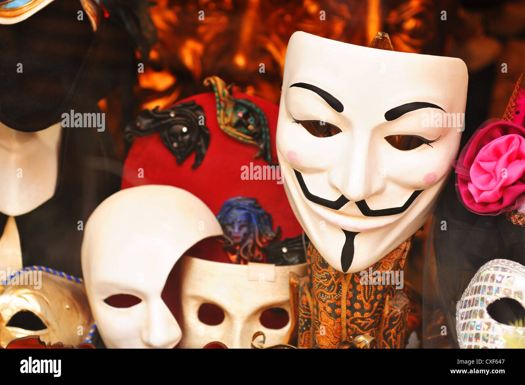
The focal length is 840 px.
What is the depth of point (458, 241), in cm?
75.1
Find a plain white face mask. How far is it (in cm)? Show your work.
Position in the image: (365, 143)
Edge pixels: (350, 271), (375, 49)
Size in the image = √((375 - 350)² + (271 - 49)²) = 223 px
True size ≈ 20.0 cm
Depth = focal length · true size / size in the image = 840 · 20.0 / 223 = 75.3 cm
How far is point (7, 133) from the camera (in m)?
0.878
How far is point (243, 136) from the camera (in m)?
0.889
